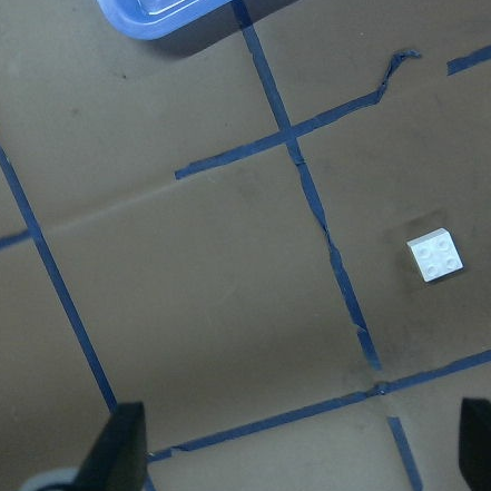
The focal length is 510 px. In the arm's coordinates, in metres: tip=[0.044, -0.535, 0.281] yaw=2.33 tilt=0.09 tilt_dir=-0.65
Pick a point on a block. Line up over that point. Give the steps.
Block: pixel (433, 249)
Spot straight below the gripper: (305, 259)
Offset right in the picture ≈ 0.103 m
Offset up in the picture ≈ 0.011 m
Picture right, in the arm's axes = (cos(yaw), sin(yaw)) = (cos(2.33), sin(2.33)) = (-0.688, 0.725)
Picture up, in the arm's axes = (-sin(yaw), cos(yaw)) = (-0.725, -0.688)
Move = offset right × picture right + offset up × picture up = 0.103 × (-0.688, 0.725) + 0.011 × (-0.725, -0.688) = (-0.079, 0.067) m
Target = tip + move = (0.044, -0.535) + (-0.079, 0.067) = (-0.035, -0.468) m
Length of the move = √((-0.079)² + 0.067²) = 0.104 m
Lined up before the move (within 0.02 m)? 0.104 ≥ 0.02, so no
